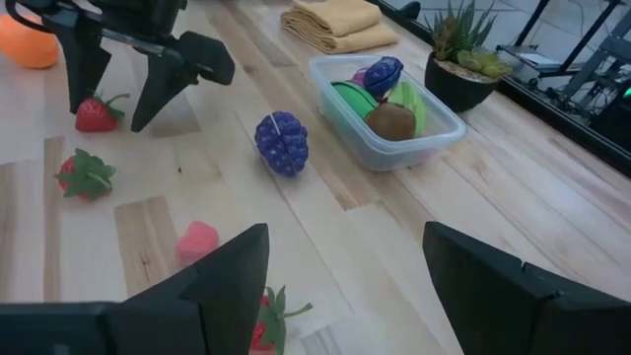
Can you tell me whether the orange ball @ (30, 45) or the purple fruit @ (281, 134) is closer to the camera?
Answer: The purple fruit
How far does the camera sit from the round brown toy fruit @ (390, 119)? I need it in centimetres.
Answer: Roughly 30.2 centimetres
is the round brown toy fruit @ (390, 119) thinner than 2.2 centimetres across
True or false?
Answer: False
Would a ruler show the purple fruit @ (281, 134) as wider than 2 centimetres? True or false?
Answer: True
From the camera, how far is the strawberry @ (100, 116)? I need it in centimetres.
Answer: Roughly 29.6 centimetres
